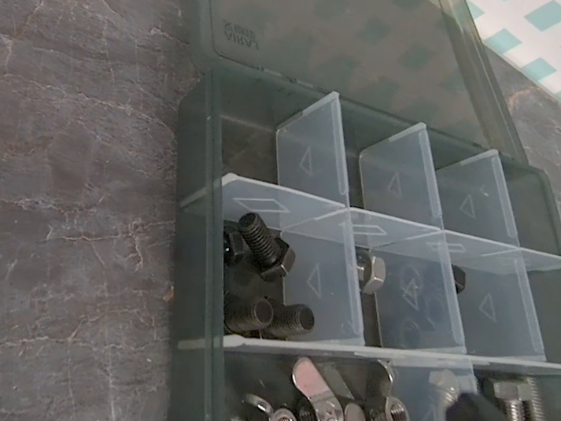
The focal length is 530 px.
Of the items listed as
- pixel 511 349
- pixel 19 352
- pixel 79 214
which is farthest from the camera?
pixel 511 349

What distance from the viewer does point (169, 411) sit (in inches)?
10.19

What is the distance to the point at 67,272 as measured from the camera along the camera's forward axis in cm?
24.1

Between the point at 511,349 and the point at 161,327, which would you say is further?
the point at 511,349

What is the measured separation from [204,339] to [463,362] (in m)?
0.146

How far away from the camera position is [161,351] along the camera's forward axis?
0.866 feet

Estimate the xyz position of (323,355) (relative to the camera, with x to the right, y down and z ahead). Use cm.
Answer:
(1.8, 6.7, 29.3)

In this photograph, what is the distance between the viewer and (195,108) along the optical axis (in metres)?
0.271

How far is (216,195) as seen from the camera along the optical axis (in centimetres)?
24.5

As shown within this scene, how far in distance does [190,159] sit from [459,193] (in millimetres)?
217

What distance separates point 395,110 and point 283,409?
0.788 ft

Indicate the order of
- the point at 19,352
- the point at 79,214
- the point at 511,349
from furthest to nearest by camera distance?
the point at 511,349 → the point at 79,214 → the point at 19,352

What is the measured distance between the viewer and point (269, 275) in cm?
29.4

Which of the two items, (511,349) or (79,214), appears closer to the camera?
(79,214)

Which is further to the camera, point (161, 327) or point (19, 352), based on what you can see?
point (161, 327)

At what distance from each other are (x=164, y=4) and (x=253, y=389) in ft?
0.706

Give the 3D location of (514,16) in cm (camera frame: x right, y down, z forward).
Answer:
(23.3, -19.0, 57.9)

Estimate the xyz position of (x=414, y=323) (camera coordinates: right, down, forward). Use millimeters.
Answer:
(71, 57, 335)

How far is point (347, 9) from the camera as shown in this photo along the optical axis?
1.410 ft

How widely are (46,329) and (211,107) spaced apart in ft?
0.406

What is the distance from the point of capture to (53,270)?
0.237 meters

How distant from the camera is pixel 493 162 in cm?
39.2
